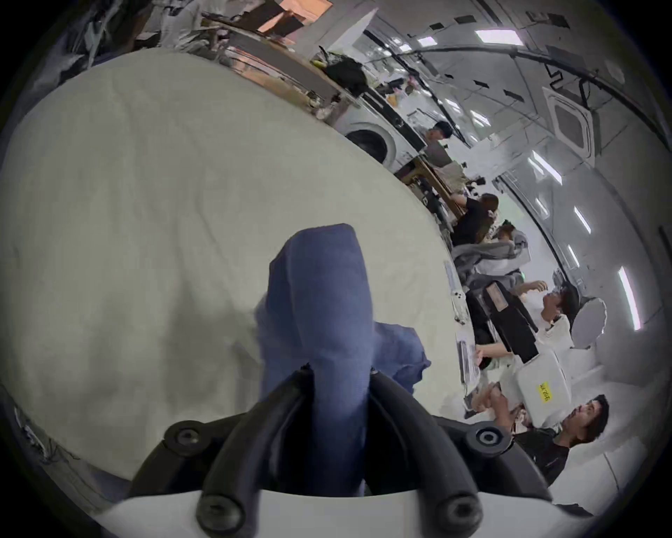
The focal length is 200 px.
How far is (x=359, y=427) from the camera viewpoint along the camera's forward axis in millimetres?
66

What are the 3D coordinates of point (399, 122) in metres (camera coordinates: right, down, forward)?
(0.404, -0.944, 1.006)

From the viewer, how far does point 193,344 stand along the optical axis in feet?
0.516

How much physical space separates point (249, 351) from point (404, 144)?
1.445 m

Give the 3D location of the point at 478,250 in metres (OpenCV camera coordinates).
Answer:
(1.100, -0.146, 1.286)

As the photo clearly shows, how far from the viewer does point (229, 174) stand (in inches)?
10.74

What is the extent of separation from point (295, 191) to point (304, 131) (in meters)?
0.350

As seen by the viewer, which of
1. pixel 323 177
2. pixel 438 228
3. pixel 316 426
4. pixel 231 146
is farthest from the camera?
pixel 438 228

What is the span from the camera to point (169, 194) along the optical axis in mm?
191

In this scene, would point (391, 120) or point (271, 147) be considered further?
point (391, 120)

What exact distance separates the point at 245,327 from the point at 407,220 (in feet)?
2.427

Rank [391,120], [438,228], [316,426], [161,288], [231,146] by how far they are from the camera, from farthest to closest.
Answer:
[438,228]
[391,120]
[231,146]
[161,288]
[316,426]

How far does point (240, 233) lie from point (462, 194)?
5.825ft

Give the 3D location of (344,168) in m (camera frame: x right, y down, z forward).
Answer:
(0.028, -0.330, 0.594)

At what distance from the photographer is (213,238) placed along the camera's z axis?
0.722ft

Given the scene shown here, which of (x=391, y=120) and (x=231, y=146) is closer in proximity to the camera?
(x=231, y=146)

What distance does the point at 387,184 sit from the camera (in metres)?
0.854

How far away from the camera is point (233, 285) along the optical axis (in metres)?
0.216

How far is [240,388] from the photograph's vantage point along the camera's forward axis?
16.8 centimetres

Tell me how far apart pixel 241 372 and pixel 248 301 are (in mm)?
83

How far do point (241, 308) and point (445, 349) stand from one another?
575mm

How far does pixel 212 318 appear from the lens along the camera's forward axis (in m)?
0.183
